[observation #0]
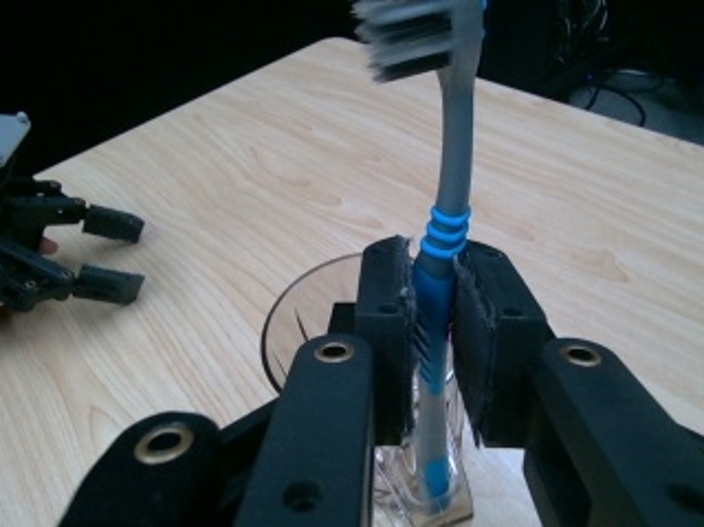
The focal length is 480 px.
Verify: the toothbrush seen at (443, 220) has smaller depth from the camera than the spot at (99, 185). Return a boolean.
true
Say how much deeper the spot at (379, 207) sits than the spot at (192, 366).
3.1 inches
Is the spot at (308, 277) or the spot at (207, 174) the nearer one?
the spot at (308, 277)
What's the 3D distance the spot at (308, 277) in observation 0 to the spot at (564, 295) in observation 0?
7.0 inches
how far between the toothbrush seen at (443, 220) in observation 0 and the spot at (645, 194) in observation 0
13.0 inches
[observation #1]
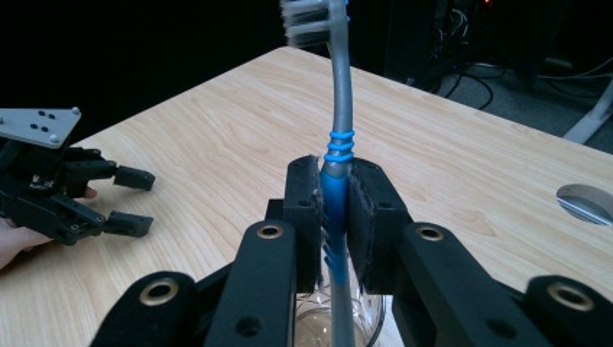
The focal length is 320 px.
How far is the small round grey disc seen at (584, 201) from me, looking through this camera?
11.9 inches
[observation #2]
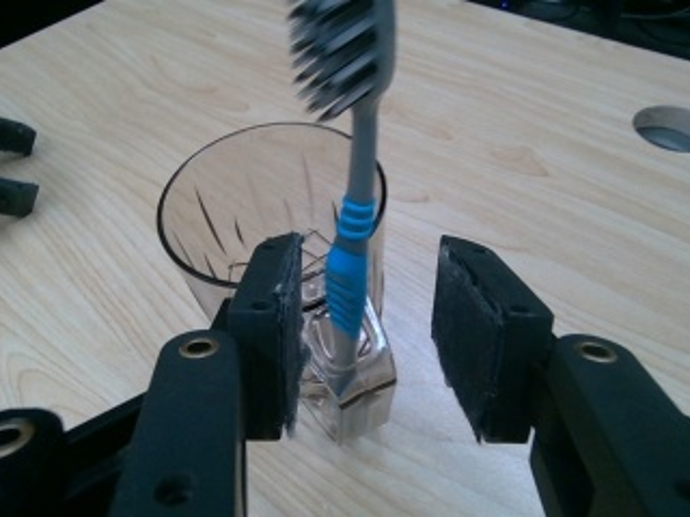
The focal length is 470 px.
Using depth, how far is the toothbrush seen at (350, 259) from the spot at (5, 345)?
9.1 inches
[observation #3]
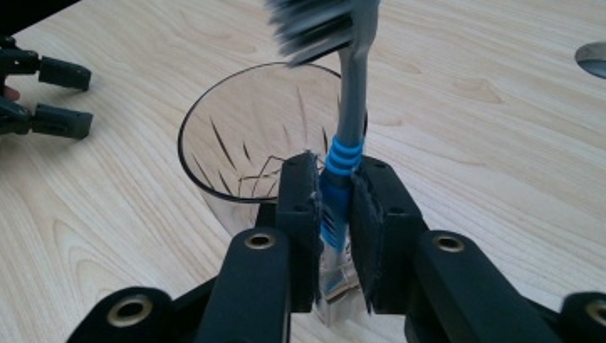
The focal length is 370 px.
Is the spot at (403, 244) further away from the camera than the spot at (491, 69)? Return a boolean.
false
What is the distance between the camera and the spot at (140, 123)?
12.2 inches
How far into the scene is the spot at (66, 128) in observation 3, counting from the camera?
11.4 inches
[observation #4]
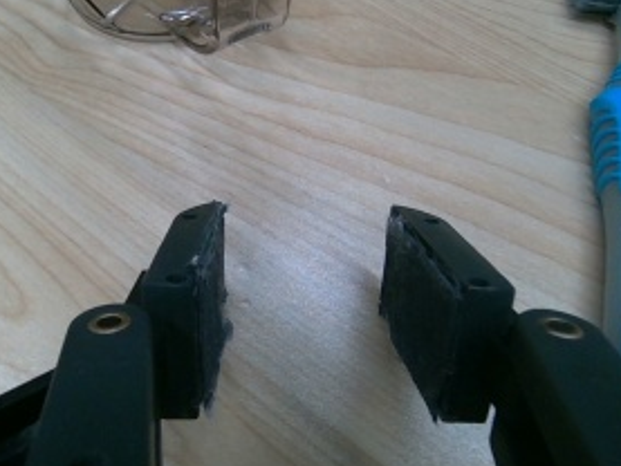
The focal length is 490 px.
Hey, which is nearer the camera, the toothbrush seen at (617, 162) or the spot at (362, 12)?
the toothbrush seen at (617, 162)
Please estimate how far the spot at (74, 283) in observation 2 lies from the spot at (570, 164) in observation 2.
12.2 inches
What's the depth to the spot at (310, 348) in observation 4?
4.1 inches
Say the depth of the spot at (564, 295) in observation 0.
11.5 inches
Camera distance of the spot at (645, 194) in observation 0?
13.5 inches
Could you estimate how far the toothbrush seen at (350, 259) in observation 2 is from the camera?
4.3 inches
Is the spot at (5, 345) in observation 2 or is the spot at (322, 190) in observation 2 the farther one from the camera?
the spot at (5, 345) in observation 2
